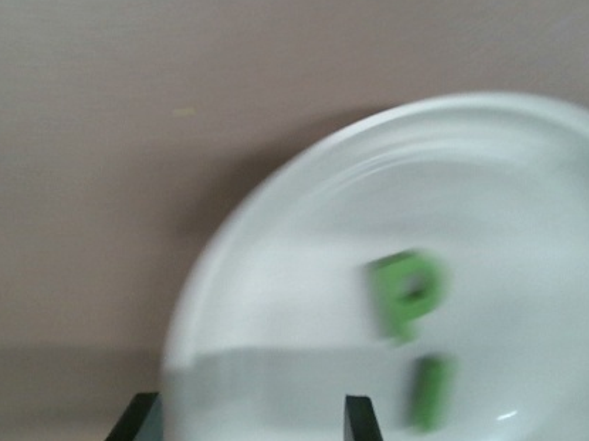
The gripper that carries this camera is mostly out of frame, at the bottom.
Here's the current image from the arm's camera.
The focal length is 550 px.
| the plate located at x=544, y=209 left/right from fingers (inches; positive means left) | -4.1 |
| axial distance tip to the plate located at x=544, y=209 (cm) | 4.3 |
